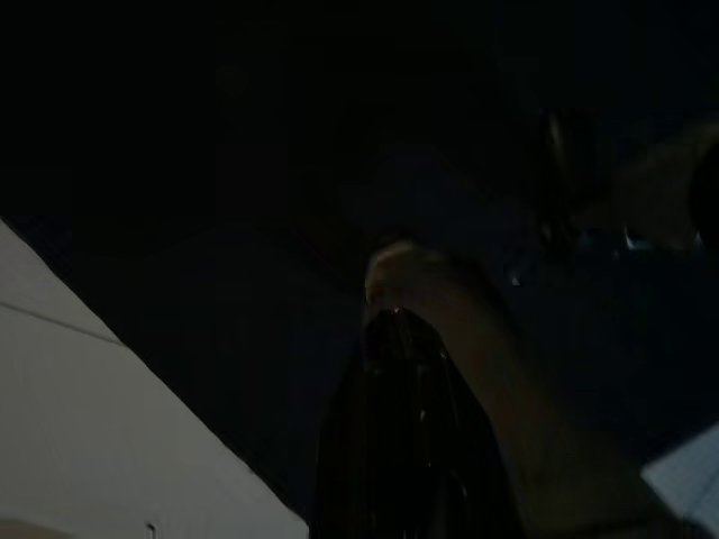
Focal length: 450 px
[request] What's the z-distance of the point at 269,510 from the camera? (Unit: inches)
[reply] Roughly 27.2 inches
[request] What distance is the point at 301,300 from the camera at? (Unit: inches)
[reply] Roughly 23.9 inches
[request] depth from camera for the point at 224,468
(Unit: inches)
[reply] Roughly 26.5 inches
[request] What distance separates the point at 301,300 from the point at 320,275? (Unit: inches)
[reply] Roughly 1.7 inches
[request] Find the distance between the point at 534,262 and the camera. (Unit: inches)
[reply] Roughly 24.1 inches
